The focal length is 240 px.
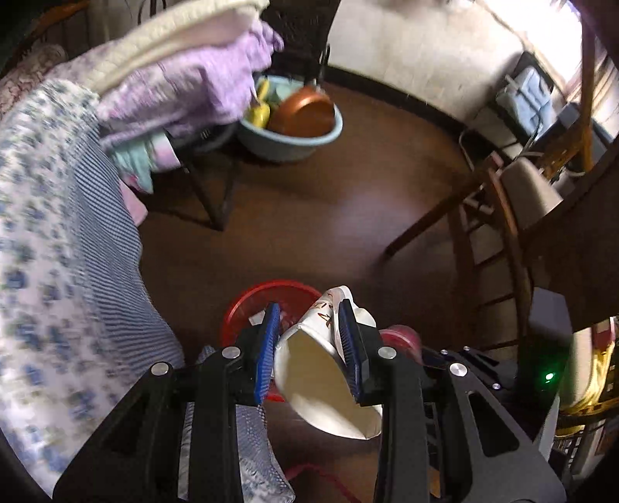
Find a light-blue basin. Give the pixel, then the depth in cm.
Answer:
(294, 143), 61.9 cm

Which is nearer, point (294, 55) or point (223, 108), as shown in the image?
point (223, 108)

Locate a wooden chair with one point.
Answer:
(511, 219)

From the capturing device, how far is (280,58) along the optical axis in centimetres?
77.3

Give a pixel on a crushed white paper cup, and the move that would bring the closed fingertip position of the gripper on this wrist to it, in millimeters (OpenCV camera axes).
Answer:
[321, 368], offset (6, 25, -22)

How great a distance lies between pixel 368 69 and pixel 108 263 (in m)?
1.398

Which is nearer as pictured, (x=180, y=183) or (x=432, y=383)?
(x=432, y=383)

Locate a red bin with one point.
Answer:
(267, 294)

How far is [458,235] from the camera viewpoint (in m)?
0.438

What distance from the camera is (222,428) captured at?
4.6 centimetres

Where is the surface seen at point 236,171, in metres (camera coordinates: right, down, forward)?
(-0.233, -0.240, 0.704)

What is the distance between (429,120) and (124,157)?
1.569 meters

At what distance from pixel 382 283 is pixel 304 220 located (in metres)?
0.293

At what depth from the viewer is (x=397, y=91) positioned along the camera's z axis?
3.605ft

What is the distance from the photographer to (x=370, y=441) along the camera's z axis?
46.0cm

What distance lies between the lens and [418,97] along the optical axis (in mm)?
1111

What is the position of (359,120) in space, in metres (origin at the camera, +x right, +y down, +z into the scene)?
(0.235, -0.606, 1.008)

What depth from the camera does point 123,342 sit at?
0.557 ft

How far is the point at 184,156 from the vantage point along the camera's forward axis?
353 mm

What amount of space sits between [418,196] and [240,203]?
68.1cm

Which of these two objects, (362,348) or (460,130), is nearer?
(362,348)

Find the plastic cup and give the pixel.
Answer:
(399, 337)
